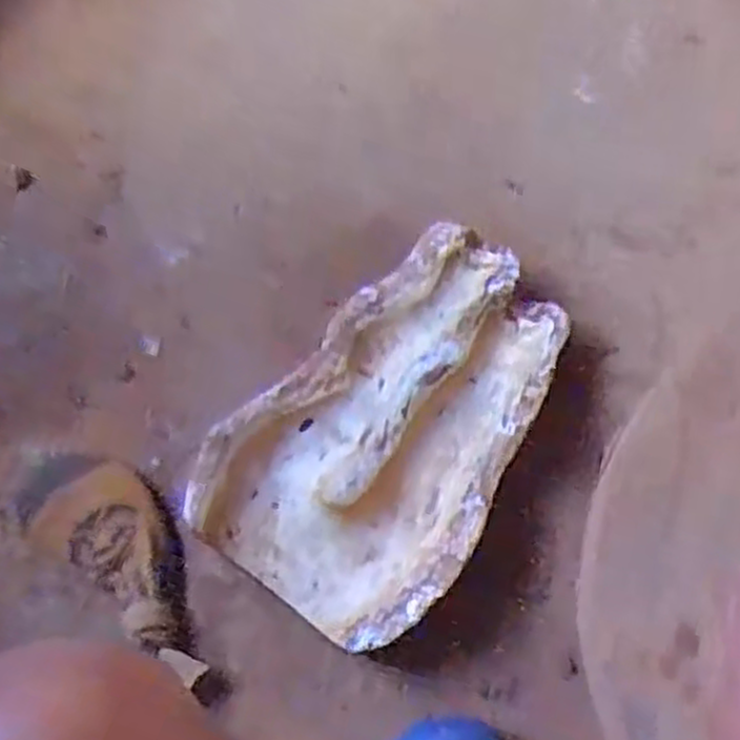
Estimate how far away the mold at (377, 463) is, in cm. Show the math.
Edge pixels: (224, 556), (519, 261)
Physical span ≈ 36.3 cm
Span in the image = sqrt((519 - 224)^2 + (556 - 261)^2) = 417 px
Focal length ≈ 840 px
Depth = focal length * physical span / span in the image = 840 * 36.3 / 417 = 73.1 cm
